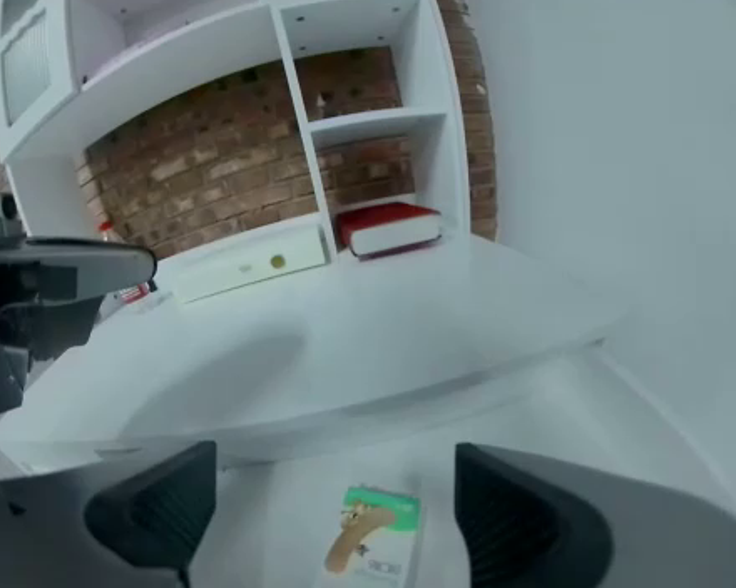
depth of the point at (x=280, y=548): 6.5 in
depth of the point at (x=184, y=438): 6.5 in
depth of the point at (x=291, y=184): 27.7 in
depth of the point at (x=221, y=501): 8.0 in
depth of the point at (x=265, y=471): 9.4 in
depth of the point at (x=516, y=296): 11.6 in
